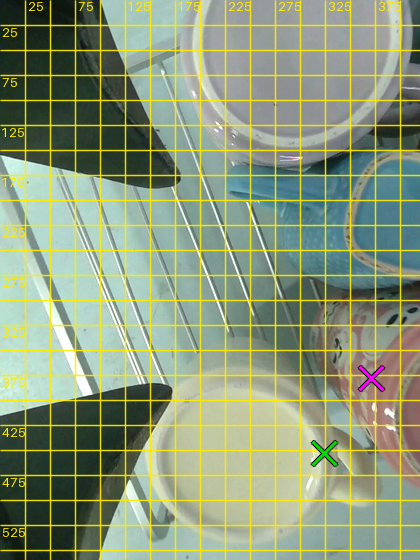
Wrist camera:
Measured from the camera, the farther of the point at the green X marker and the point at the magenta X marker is the point at the green X marker.
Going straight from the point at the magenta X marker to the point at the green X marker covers 2in.
